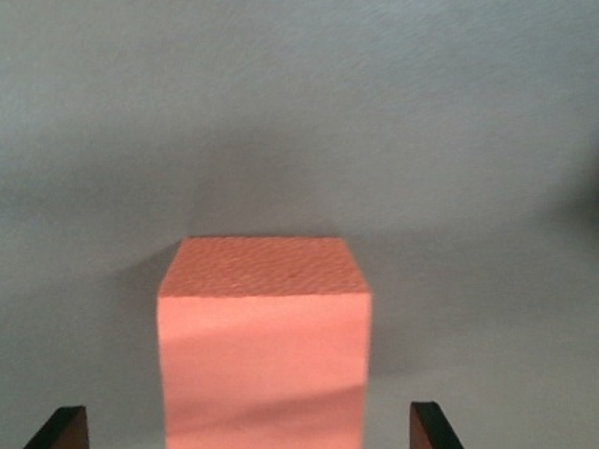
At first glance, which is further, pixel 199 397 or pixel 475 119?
pixel 475 119

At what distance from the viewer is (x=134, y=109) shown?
0.191m

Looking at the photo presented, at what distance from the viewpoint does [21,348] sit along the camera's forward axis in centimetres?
21.1

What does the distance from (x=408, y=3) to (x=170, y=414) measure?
0.156 meters

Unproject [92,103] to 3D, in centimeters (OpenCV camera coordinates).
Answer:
(-7.3, -4.3, 18.9)

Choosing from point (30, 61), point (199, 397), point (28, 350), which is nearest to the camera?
point (199, 397)

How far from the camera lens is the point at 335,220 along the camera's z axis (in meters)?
0.208

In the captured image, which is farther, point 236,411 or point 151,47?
point 151,47

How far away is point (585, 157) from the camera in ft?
0.679

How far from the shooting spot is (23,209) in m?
0.197

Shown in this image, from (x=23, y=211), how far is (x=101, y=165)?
0.034m

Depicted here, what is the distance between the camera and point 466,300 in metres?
0.220

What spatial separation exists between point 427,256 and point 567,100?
0.077 m

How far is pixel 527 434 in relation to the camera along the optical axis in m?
0.240

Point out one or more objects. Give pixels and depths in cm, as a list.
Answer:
- orange block [264,360]: 15.8 cm

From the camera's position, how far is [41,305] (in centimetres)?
20.7

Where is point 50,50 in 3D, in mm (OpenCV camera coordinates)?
(-86, -60, 183)

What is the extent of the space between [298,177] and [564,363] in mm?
138
